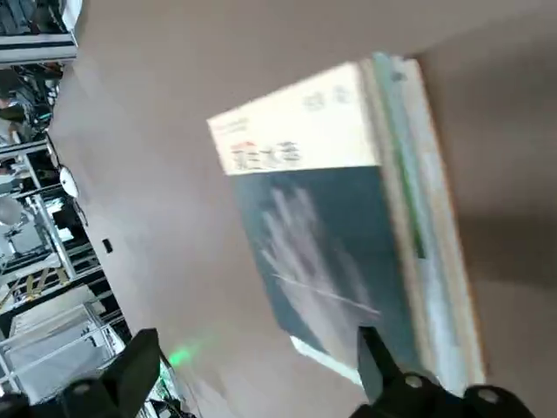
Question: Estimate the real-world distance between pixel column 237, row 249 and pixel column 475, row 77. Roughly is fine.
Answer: Around 35 cm.

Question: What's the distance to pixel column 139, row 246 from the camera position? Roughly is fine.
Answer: Around 91 cm.

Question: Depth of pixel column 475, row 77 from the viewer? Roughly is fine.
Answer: Around 17 cm.

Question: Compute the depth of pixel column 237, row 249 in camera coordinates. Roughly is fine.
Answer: Around 46 cm.

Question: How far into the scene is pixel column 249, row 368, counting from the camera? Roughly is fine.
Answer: Around 60 cm.

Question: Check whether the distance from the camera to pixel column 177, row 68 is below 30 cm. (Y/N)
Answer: N.

